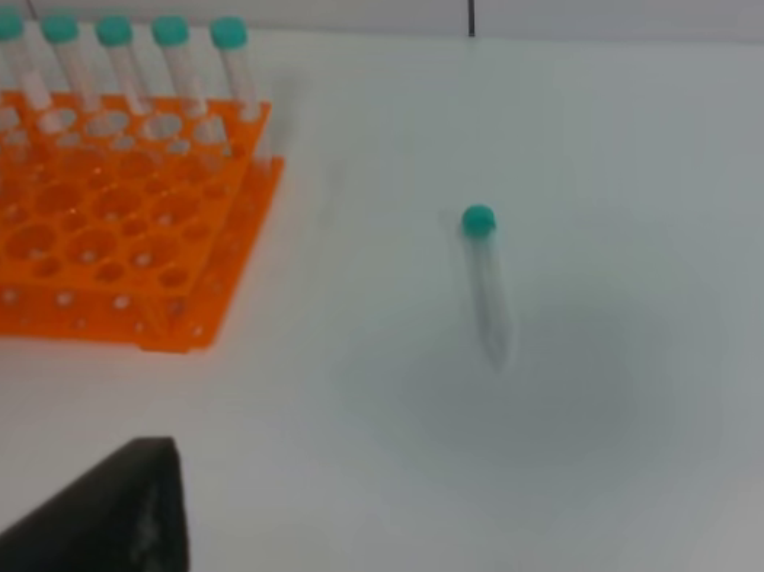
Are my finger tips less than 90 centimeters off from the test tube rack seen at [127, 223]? yes
